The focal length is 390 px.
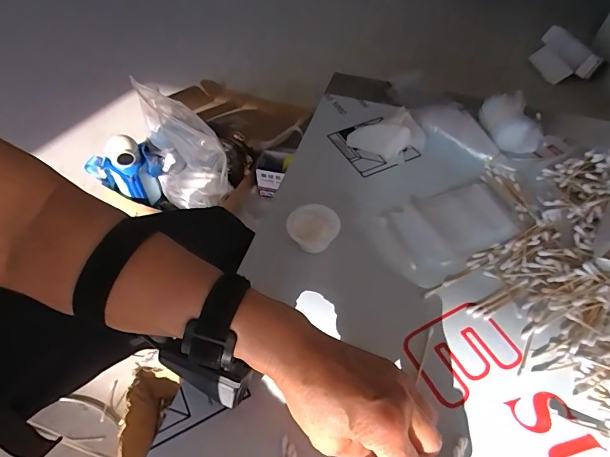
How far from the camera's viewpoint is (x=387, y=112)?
55.2cm

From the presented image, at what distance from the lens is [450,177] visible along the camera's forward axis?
47.8 centimetres

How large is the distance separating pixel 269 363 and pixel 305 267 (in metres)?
0.159

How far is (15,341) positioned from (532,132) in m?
0.602

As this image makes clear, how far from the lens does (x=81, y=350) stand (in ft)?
1.284

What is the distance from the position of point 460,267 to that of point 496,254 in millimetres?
43

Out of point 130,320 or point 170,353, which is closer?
point 130,320

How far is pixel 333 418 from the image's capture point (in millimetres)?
252

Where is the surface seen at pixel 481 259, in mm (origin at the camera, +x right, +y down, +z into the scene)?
(184, 32, 404)

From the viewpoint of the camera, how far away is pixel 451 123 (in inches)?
20.23

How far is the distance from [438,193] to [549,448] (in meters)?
0.269

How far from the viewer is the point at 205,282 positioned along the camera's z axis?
28.5 cm

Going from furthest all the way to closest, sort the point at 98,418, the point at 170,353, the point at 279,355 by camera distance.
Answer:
1. the point at 98,418
2. the point at 170,353
3. the point at 279,355

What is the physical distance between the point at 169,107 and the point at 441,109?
1.864ft

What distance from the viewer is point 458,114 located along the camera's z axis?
0.518 m

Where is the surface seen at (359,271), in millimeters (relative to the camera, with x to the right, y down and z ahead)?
(57, 44, 401)

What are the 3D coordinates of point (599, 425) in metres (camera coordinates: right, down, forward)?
(0.237, 0.158, 0.310)

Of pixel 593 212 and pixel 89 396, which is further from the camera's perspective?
pixel 89 396

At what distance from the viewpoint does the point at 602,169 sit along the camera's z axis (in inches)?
17.18

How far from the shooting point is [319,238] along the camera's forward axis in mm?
397

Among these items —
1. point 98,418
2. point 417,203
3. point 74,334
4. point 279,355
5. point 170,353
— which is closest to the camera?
point 279,355

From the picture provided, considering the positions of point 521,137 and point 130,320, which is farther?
point 521,137

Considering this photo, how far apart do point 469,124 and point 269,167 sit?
0.580 metres
